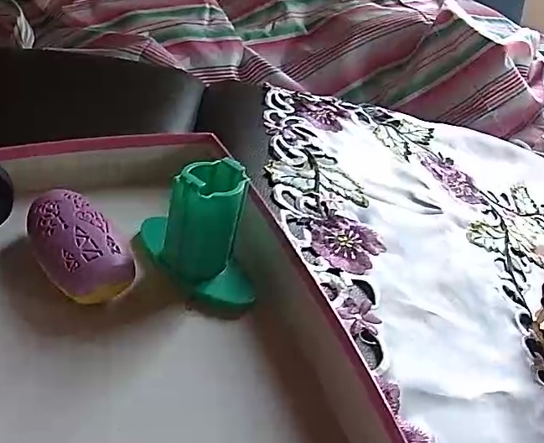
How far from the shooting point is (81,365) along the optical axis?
0.674ft

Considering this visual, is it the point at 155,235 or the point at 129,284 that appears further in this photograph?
the point at 155,235

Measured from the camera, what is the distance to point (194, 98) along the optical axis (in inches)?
18.49

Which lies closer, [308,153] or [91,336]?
[91,336]

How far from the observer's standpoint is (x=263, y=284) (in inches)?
10.40

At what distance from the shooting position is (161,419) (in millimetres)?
196

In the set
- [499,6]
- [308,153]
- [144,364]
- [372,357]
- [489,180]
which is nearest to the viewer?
[144,364]

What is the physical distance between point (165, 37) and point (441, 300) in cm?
48.1

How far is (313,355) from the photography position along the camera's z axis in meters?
0.235

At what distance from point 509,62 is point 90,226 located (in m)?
0.634

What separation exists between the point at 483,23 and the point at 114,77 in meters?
0.756

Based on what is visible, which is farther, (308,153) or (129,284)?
(308,153)

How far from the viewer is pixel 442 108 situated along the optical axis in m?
0.675

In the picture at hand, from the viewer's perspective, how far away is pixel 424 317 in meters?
0.304

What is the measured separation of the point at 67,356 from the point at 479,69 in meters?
0.655

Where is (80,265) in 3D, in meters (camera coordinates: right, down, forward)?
(-0.086, 0.019, 0.221)

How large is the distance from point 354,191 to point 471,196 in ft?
0.472

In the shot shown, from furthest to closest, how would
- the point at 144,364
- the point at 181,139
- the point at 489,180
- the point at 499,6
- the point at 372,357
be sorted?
the point at 499,6 → the point at 489,180 → the point at 181,139 → the point at 372,357 → the point at 144,364

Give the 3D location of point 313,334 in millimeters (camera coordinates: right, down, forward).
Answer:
(20, 51, 236)

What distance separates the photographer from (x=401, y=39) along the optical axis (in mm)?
701

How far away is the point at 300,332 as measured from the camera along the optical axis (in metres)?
0.244

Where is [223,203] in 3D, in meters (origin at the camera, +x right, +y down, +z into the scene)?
(-0.022, -0.008, 0.234)

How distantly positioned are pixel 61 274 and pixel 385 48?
0.616 metres
